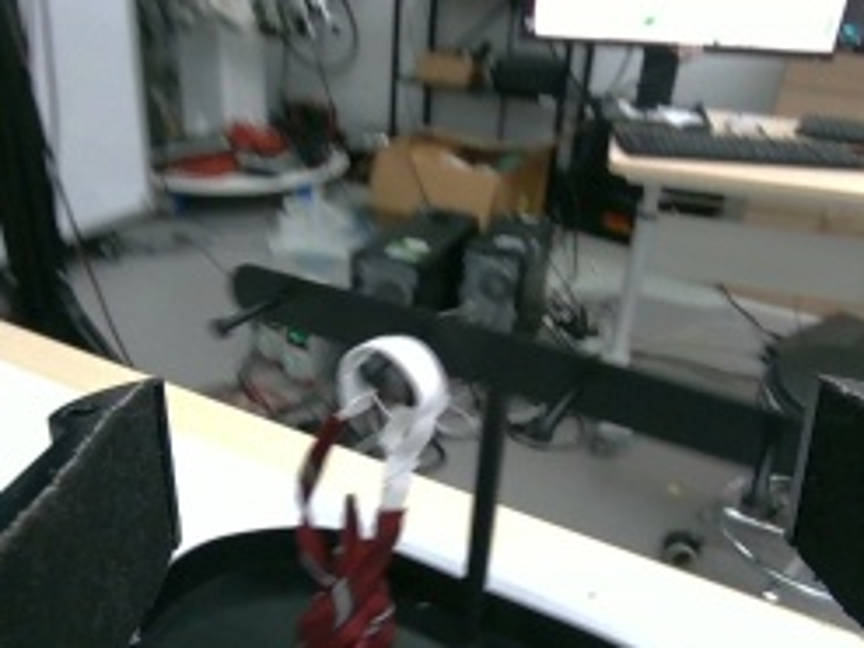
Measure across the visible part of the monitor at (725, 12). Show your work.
True size ≈ 59.2 cm
Opposite edges: (526, 12), (841, 12)
Apparent size = 841 - 526 = 315 px
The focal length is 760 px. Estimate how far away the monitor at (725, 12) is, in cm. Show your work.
Distance from the camera = focal length * true size / apparent size = 760 * 59.2 / 315 = 142.8 cm
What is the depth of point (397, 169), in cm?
270.7
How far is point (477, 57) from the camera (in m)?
3.016
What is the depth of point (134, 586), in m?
0.087
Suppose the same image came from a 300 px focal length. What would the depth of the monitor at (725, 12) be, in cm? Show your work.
Distance from the camera = focal length * true size / apparent size = 300 * 59.2 / 315 = 56.4 cm
